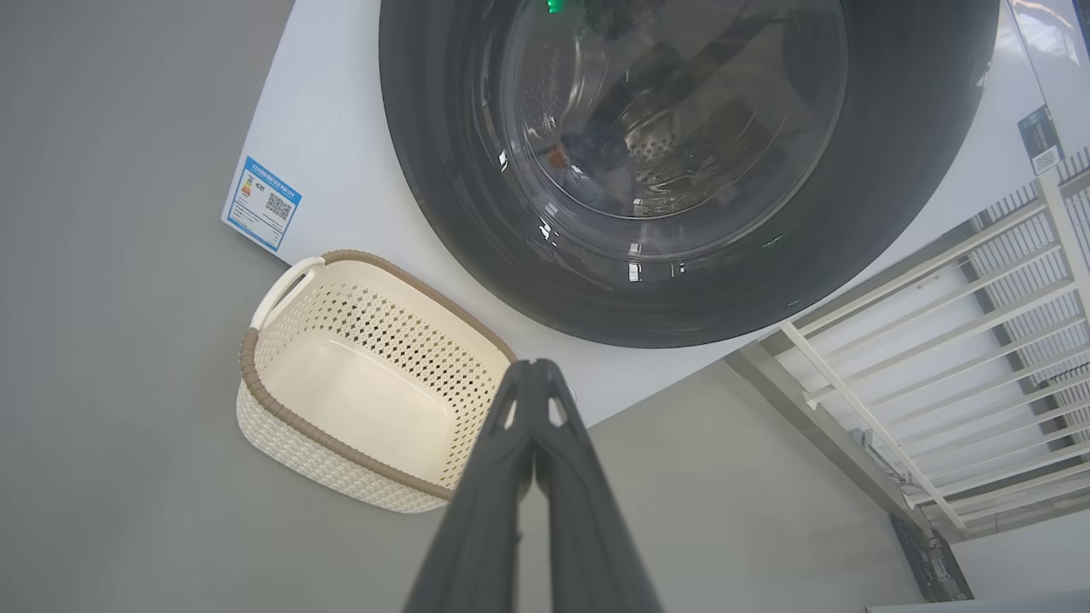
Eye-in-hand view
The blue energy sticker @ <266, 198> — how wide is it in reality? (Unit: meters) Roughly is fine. Approx. 0.07 m
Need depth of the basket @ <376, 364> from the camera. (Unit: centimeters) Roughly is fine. Approx. 56 cm
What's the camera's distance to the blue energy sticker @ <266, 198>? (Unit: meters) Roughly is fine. Approx. 0.47 m
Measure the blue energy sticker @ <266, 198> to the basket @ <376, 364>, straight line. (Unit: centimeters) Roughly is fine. Approx. 24 cm
